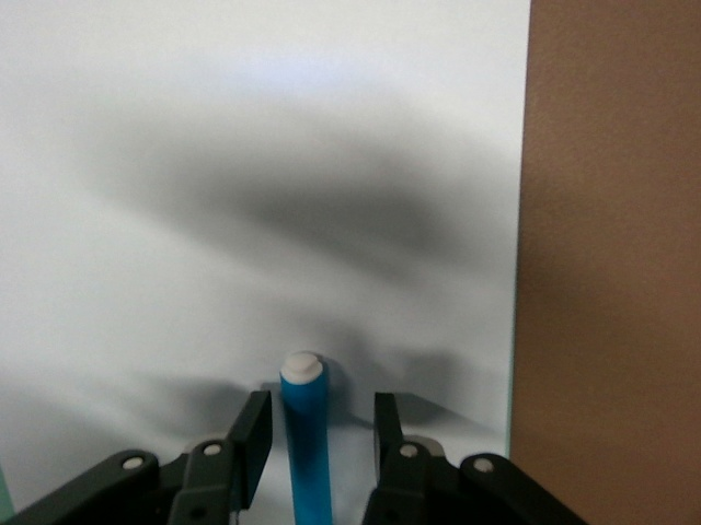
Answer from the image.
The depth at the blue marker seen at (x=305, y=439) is 6.2 inches.
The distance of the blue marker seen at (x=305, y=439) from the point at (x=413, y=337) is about 2.2 inches.
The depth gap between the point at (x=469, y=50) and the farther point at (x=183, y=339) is 1.2 inches.
